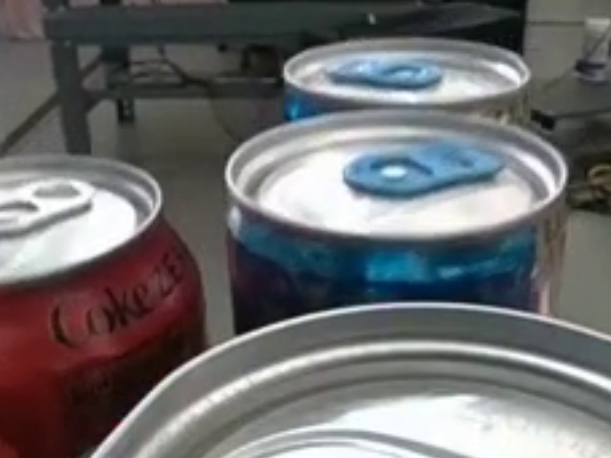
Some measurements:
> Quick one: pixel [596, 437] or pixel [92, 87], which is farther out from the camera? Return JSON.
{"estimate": "pixel [92, 87]"}
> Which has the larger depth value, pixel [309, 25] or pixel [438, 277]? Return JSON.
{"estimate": "pixel [309, 25]"}
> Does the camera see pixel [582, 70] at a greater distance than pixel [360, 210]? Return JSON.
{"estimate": true}
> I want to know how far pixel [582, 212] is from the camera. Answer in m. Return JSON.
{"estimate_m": 2.61}
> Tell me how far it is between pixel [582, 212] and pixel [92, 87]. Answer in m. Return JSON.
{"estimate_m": 1.62}
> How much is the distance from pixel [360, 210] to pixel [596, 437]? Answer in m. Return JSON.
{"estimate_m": 0.06}
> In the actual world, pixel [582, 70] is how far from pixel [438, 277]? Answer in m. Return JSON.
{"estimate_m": 3.45}
